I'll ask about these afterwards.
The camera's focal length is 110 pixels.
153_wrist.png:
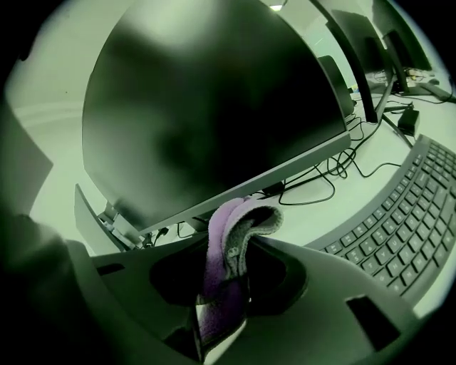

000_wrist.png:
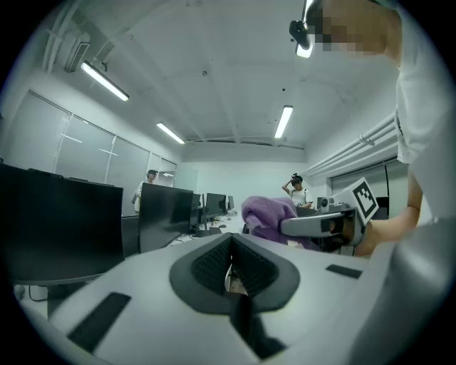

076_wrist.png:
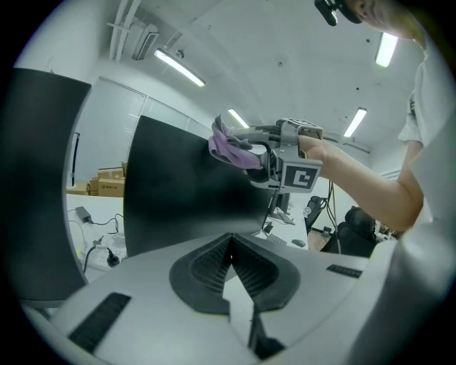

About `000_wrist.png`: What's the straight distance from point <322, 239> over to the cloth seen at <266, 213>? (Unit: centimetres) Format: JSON {"answer_cm": 11.2}
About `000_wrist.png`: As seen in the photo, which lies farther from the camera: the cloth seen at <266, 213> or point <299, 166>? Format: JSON {"answer": "point <299, 166>"}
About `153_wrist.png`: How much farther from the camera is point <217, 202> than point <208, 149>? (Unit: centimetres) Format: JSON {"answer_cm": 3.2}
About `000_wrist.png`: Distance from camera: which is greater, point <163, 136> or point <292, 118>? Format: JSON {"answer": "point <163, 136>"}
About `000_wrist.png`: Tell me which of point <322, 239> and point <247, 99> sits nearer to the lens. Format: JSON {"answer": "point <322, 239>"}
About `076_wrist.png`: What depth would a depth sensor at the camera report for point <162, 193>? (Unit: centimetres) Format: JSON {"answer_cm": 19.5}
